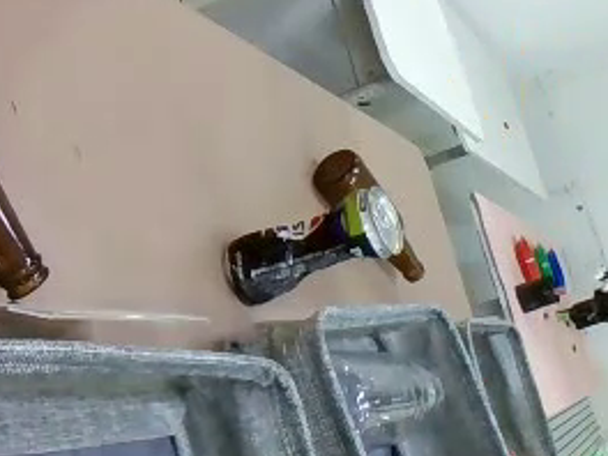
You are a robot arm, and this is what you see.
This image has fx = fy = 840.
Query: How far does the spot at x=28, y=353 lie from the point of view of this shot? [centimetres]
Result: Around 33.5 centimeters
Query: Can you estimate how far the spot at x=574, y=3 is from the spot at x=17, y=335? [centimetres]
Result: Around 292.5 centimeters
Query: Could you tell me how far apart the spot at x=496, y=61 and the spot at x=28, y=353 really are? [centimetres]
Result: Around 311.2 centimeters
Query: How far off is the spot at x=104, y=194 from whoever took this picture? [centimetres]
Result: Around 54.1 centimeters
